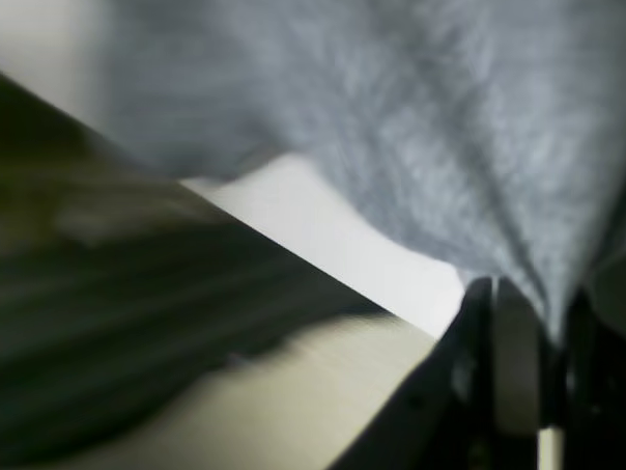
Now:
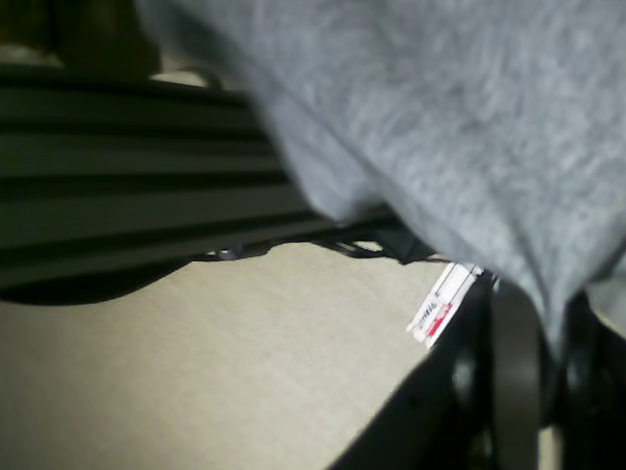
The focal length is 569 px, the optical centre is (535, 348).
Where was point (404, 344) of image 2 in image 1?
hidden
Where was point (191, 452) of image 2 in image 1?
out of view
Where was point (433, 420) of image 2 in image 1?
on the gripper
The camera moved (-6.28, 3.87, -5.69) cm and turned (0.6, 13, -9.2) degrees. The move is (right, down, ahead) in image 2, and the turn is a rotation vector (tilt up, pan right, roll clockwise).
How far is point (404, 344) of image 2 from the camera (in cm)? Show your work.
Same point in image 1: hidden, so can't triangulate
Depth ≈ 113.9 cm
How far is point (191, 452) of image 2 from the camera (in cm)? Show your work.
Same point in image 1: out of view, so can't triangulate
Depth ≈ 137.7 cm
